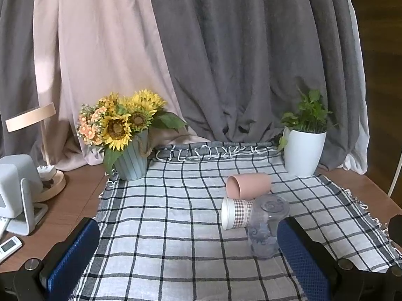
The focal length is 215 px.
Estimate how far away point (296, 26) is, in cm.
54.4
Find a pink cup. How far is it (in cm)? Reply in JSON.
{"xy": [248, 185], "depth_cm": 52.1}
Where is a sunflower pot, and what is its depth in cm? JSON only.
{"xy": [131, 162], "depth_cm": 65.5}
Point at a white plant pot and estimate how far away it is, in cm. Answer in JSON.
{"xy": [304, 153], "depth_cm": 59.0}
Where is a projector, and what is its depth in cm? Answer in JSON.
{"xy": [6, 188], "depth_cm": 38.0}
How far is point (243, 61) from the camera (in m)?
0.652
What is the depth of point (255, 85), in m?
0.644
